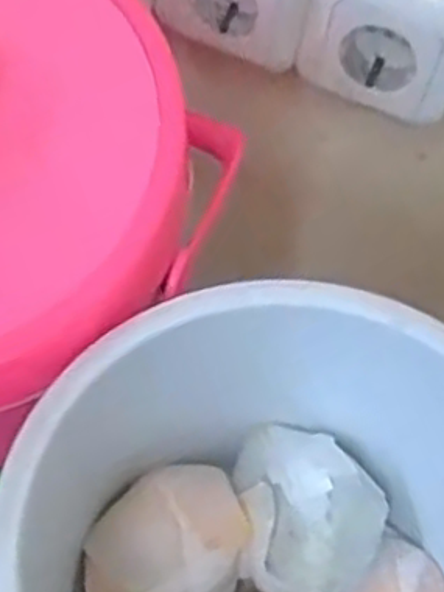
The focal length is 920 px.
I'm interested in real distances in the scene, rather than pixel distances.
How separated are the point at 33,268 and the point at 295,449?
0.155 meters

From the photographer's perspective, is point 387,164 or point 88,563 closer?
point 88,563

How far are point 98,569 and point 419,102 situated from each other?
0.918ft

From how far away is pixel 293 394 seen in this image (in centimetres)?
45.6

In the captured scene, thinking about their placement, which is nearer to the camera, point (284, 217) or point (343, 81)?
point (343, 81)

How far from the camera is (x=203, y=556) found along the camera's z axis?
412 millimetres

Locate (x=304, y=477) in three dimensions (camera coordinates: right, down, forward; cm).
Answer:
(3.7, 8.2, 41.2)

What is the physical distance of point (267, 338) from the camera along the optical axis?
0.439 meters

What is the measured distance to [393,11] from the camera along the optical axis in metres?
0.456

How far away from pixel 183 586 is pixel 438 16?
0.943 ft

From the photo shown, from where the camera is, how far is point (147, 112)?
37.2cm

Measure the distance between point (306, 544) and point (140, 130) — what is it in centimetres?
19.6

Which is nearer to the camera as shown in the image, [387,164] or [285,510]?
[285,510]

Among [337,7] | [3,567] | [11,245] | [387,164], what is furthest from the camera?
[387,164]

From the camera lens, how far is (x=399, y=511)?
460mm

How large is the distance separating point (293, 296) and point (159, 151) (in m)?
0.077

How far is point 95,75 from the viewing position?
37.1 centimetres

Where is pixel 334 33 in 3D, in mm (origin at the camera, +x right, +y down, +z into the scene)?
(54, -126, 479)

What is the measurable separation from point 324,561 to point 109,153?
0.669 feet

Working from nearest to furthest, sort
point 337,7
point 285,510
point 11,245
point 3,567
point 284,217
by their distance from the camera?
point 3,567
point 11,245
point 285,510
point 337,7
point 284,217

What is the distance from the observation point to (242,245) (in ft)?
2.246

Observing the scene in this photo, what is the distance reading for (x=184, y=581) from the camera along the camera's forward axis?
41.2 cm

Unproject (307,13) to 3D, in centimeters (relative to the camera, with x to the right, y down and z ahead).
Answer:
(4.1, -13.6, 47.8)
